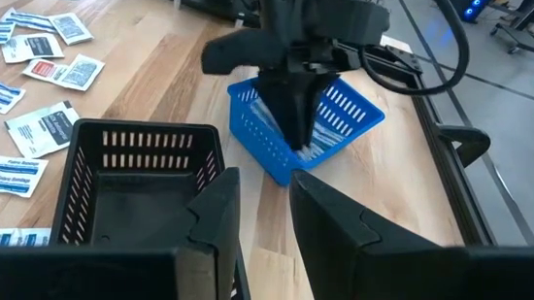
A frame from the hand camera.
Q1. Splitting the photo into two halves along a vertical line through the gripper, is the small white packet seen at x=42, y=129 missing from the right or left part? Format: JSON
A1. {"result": "right"}

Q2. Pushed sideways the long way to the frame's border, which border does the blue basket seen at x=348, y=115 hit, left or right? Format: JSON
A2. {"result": "left"}

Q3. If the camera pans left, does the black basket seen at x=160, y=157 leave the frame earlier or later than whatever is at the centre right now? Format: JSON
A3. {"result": "later"}

